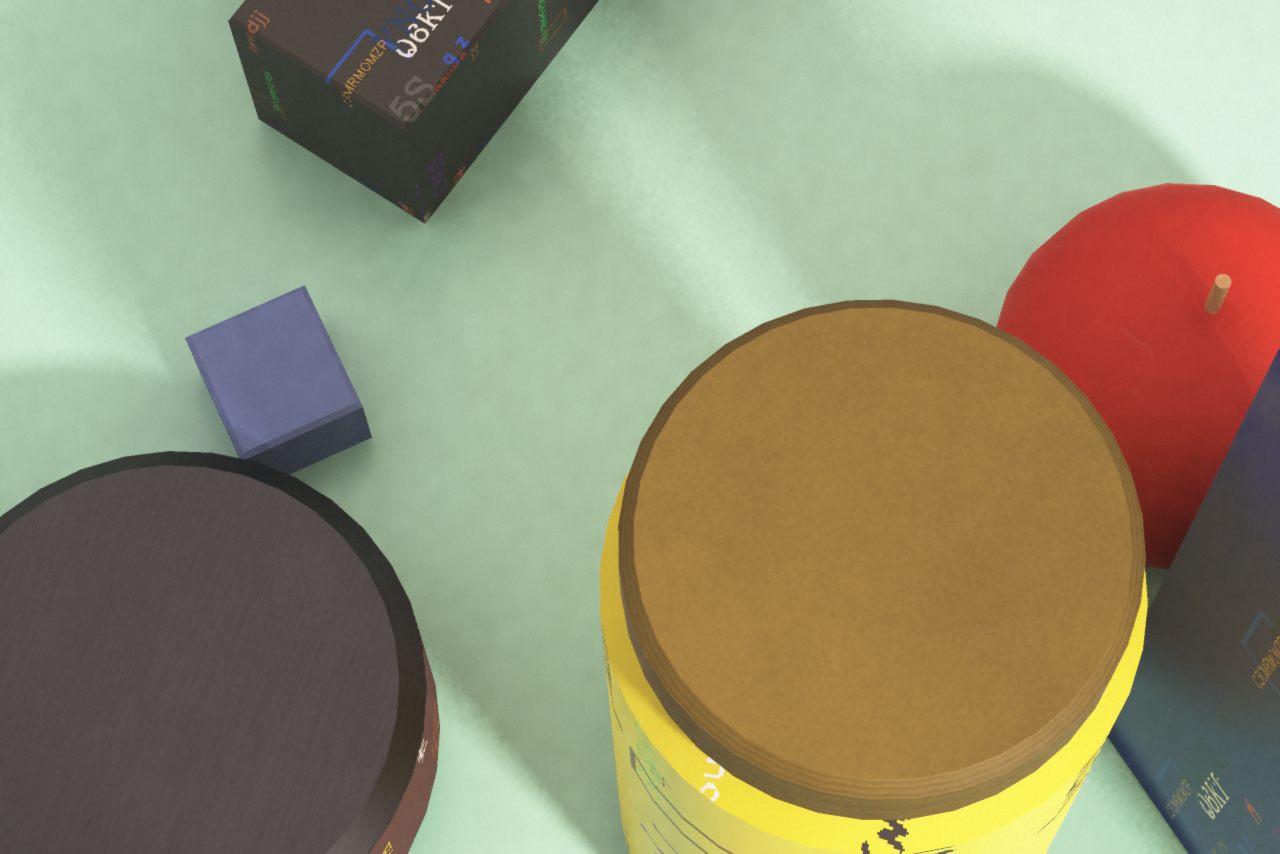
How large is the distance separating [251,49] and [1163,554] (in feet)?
0.591

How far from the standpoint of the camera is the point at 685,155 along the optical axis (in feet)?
1.760

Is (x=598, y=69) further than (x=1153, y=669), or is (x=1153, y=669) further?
(x=598, y=69)

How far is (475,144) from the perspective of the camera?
53.1cm

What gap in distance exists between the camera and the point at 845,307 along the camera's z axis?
1.215 feet

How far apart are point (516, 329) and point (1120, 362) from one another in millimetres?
118

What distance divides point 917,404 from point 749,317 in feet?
0.529

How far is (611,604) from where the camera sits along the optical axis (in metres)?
0.376

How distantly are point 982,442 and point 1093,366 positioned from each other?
104mm

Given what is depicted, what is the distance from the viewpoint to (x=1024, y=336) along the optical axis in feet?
1.554

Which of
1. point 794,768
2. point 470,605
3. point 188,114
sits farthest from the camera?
point 188,114

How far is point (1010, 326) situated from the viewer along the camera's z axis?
18.82 inches

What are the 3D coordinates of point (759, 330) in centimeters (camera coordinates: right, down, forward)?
(1.5, -1.2, 37.0)

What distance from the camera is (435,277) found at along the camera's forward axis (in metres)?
0.529

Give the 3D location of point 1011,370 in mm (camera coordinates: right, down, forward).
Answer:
(47, -7, 367)

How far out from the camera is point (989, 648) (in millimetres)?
354

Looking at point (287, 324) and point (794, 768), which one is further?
point (287, 324)
